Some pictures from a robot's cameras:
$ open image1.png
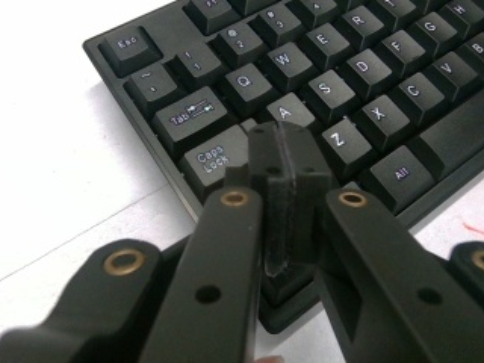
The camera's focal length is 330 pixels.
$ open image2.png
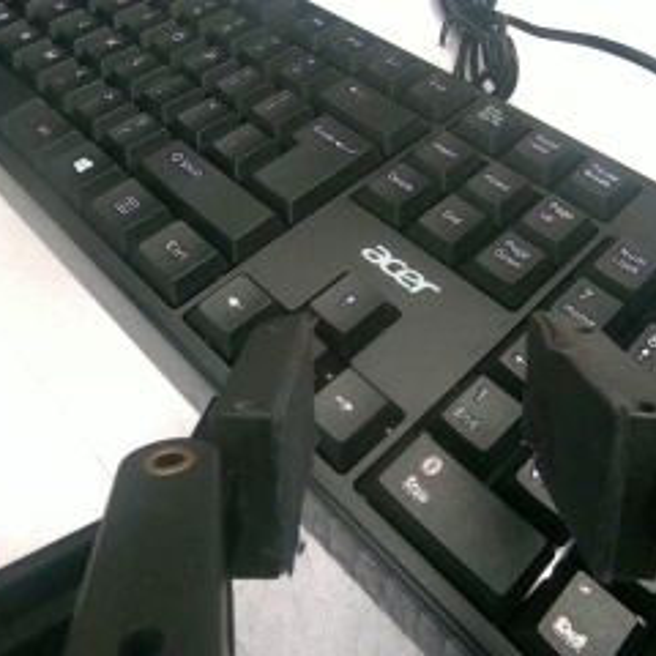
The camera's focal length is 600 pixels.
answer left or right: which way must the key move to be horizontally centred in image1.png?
right
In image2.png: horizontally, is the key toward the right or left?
right
